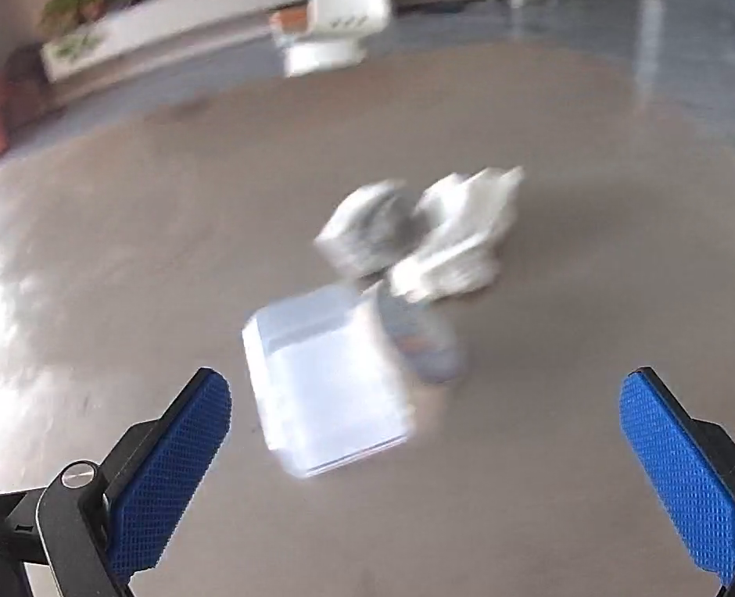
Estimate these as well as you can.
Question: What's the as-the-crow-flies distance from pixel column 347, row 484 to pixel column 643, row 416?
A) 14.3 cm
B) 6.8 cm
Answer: A

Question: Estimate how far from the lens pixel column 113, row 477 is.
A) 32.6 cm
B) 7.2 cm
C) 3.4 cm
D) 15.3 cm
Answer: B

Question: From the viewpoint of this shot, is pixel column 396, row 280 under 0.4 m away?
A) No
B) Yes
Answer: B

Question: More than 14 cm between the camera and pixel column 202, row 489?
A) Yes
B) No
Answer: A

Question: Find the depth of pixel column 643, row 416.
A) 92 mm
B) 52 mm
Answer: A

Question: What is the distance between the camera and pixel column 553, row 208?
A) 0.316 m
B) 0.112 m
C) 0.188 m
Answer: A

